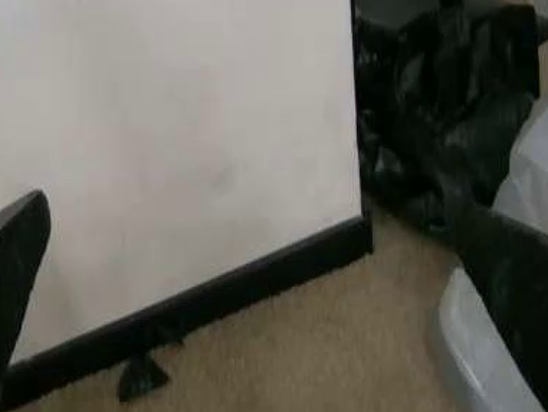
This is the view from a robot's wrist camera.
> From the camera, how far is the surface at column 134, row 327? A rough figure will do.
59 cm
> How far from the camera would you say the surface at column 396, row 353 is? A rough figure will do.
56 cm
> How far does the surface at column 161, row 375 lie from the point of view of this shot? A rough figure will do.
59 cm
> From this vantage point, how far off is the surface at column 13, row 163? A rough figure will do.
47 cm
> Find the real distance, not the image one, between the surface at column 396, row 353 and the surface at column 35, row 222. A rough figure will do.
51 cm
> Determine whether the surface at column 140, row 405 or the surface at column 35, row 222 is closer to the camera.
the surface at column 35, row 222
> is the surface at column 377, row 297 closer than 78 cm to the camera
Answer yes or no.
yes
